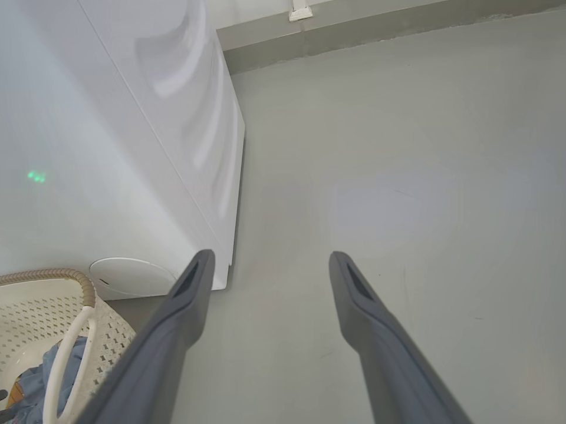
Seen from the camera, the big white front-loading washing machine at x=91, y=148 lies at a depth of 19.1 cm.
The camera is separated from point x=553, y=219 by 34.6 cm.
The range from the camera to point x=257, y=407 is 28.1 cm.
In this image, the depth of point x=309, y=361 is roughly 29.9 cm.
Looking through the camera, point x=260, y=58 is about 72.7 cm away.
The depth of point x=220, y=188 is 39.1 cm.
The actual distance between point x=220, y=188 and the big white front-loading washing machine at x=91, y=148 is close to 20.6 cm.
The direct distance between point x=207, y=87 and point x=309, y=361 works out to 35.5 cm.
